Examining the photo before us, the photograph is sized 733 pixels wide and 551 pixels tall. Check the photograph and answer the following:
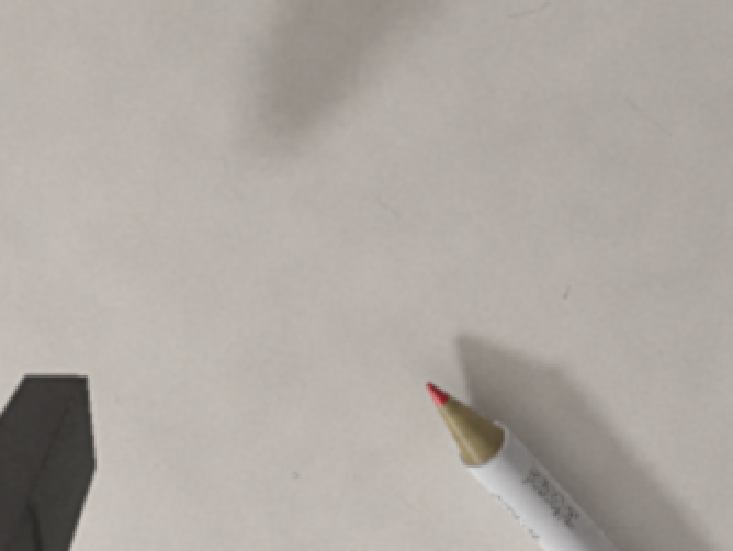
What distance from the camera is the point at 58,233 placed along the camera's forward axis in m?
0.131

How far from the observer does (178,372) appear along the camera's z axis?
14.4cm

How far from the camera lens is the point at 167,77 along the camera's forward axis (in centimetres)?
12.3

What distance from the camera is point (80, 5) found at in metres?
0.117

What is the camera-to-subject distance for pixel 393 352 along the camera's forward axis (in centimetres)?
14.7

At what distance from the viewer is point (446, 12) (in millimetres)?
124

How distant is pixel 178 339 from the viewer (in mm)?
142
